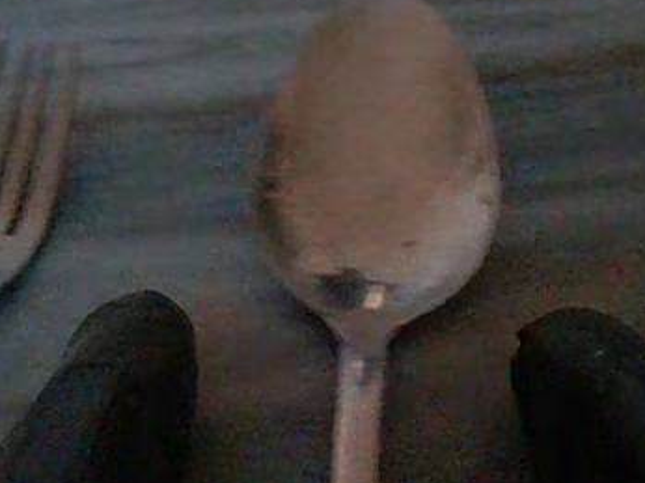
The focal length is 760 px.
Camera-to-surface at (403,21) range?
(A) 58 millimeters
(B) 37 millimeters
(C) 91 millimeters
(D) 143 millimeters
(D) 143 millimeters
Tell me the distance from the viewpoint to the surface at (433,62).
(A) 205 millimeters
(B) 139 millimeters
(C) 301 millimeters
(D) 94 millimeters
(B) 139 millimeters
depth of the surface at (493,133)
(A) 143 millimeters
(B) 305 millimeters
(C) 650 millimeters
(A) 143 millimeters
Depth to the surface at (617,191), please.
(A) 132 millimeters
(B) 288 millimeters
(A) 132 millimeters
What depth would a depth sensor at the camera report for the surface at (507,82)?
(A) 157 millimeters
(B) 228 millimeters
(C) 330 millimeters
(A) 157 millimeters
